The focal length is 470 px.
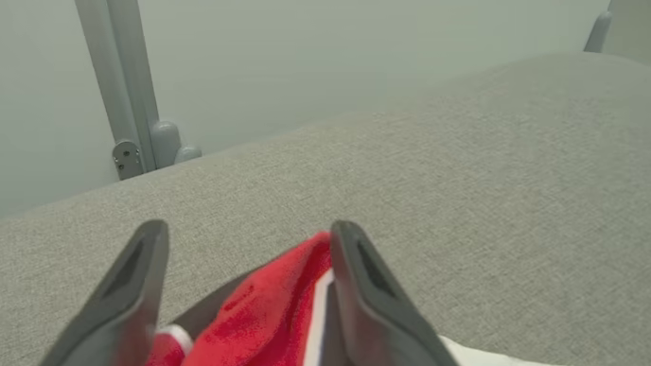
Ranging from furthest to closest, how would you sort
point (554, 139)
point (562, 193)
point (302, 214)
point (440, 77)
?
point (440, 77) > point (554, 139) > point (562, 193) > point (302, 214)

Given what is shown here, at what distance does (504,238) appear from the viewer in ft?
0.935

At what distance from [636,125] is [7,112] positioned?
2.017 feet

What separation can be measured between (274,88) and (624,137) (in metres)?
0.443

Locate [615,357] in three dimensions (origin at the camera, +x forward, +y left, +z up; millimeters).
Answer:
(227, -130, -79)

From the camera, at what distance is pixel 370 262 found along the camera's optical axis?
0.313 feet

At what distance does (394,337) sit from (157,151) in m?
0.608

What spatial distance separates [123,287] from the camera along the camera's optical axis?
78 millimetres

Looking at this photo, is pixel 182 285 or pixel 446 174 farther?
pixel 446 174

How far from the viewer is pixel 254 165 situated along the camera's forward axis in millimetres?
347

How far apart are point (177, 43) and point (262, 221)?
1.278ft

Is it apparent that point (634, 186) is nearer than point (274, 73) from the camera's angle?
Yes

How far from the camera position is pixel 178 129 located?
0.646m

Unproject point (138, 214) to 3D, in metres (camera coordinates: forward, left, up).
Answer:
(0.290, 0.123, -0.020)

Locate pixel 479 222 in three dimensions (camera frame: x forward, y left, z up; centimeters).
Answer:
(29.5, -9.0, -2.4)

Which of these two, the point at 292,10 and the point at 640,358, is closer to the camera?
the point at 640,358

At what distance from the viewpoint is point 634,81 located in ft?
1.611

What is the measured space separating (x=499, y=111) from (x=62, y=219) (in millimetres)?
360

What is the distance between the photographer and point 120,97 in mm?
562

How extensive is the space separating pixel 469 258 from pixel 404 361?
0.206 m

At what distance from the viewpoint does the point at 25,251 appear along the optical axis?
0.255 m

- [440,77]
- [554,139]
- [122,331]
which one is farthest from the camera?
[440,77]

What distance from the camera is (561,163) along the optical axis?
1.165 ft
